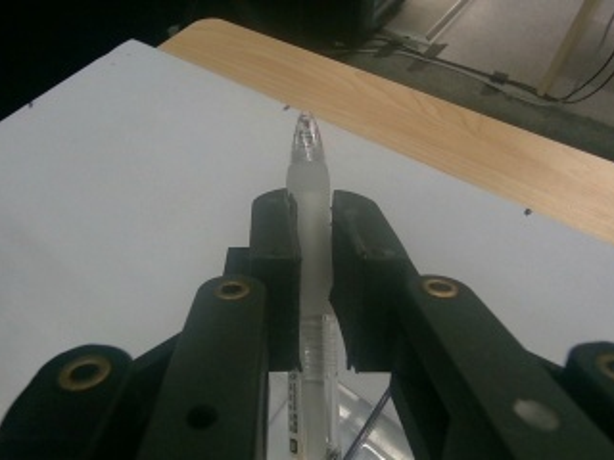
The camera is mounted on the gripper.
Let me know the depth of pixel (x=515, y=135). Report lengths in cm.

approximately 36.0 centimeters

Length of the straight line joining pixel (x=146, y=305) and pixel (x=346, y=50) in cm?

approximately 149.7 centimeters

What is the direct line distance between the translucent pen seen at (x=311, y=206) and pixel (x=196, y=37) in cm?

approximately 42.0 centimeters

